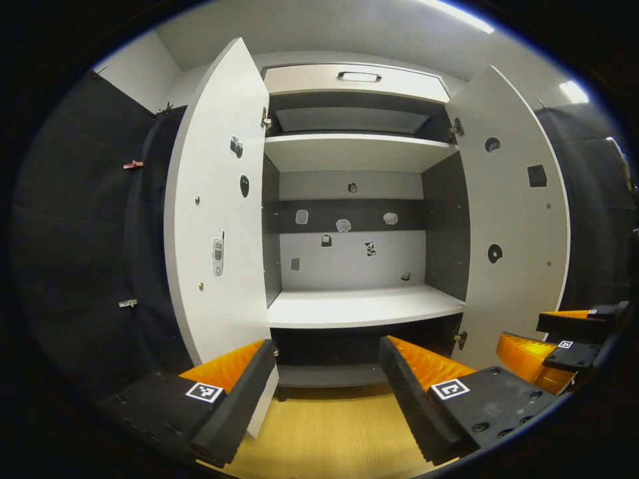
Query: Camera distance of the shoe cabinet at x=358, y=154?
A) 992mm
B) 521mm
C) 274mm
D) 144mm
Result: B)
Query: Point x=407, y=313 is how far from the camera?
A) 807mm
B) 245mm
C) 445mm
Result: C)
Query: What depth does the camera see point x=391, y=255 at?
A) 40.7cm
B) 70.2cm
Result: B)
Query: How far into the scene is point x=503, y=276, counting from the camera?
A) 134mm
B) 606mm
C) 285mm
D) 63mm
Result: C)
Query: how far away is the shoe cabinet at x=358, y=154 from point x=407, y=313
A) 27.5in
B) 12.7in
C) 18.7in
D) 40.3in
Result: C)
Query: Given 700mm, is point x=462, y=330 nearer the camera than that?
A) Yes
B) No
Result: A)
